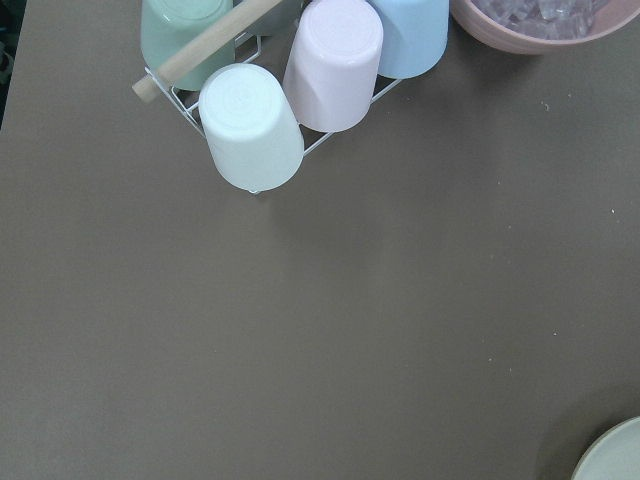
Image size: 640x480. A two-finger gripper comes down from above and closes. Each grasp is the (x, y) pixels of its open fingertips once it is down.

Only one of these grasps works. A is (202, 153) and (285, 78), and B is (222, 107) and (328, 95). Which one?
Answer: A

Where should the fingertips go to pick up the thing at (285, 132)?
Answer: [[199, 155], [303, 103]]

